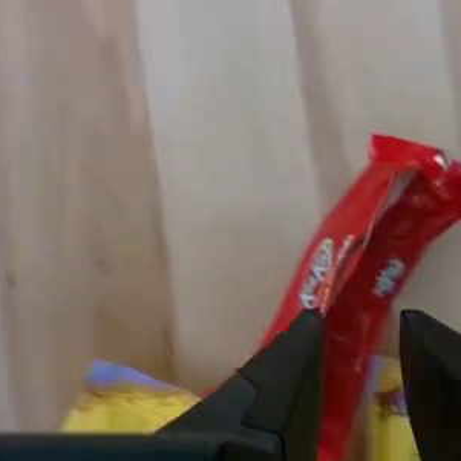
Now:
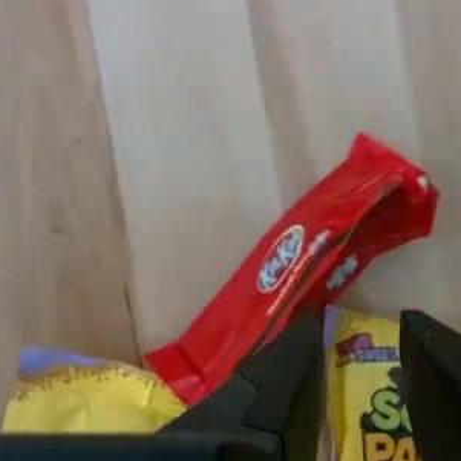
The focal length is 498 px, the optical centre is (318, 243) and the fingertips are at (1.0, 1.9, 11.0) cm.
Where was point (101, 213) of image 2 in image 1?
[145, 243]
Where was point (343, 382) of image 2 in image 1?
[386, 435]
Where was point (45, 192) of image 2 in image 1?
[89, 225]
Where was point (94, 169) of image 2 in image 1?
[139, 199]
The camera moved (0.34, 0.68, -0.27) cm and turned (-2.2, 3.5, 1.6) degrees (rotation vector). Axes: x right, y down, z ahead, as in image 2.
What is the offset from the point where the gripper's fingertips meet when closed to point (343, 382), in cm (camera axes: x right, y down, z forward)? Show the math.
In image 1: (386, 435)
Lens distortion: small
Corrected for the turn = (386, 435) rotated by (2.2, -3.5, -1.6) degrees = (359, 411)
Shift in y = 411 - 382 = 29 px
Pixels from centre = 411 - 243 = 168 px
Depth = (focal length * move down - pixels from centre * move ahead) / shift = (498 * 0.68 - 168 * (-0.27)) / 29 = (338.64 - (-45.36)) / 29 = 384 / 29 = 13.2 cm
Right of the camera = (x - centre x) * depth / focal length = (343 - 318) * 13.2 / 498 = 0.7 cm
Down from the camera = (y - centre y) * depth / focal length = (382 - 243) * 13.2 / 498 = 3.7 cm
From the fingertips = (right, down, depth) - fingertips = (0.7, 3.7, 13.2) - (1.0, 1.9, 11.0) = (-0.3, 1.8, 2.2) cm
Between the fingers? no
